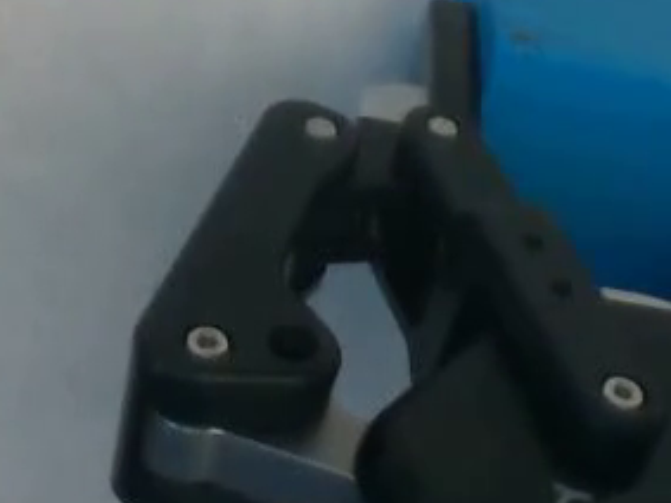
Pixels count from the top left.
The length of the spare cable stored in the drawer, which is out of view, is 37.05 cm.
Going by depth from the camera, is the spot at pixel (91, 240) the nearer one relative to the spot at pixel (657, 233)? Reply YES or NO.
NO
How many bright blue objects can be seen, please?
There is one bright blue object in view.
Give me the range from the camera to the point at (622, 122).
around 214 millimeters
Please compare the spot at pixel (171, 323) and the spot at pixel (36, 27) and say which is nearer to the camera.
the spot at pixel (171, 323)
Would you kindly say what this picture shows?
The picture shows a close-up of a black robotic gripper in front of a pale grey surface, with something blue at the upper right.
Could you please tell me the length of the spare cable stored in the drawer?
The spare cable is 37.05 cm long.
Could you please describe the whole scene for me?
A black mechanical gripper with jointed parts and silver screws fills much of the view. Behind it is a plain, pale grey surface, and a bright blue object is partly visible at the upper right. The image is somewhat soft and blurry.
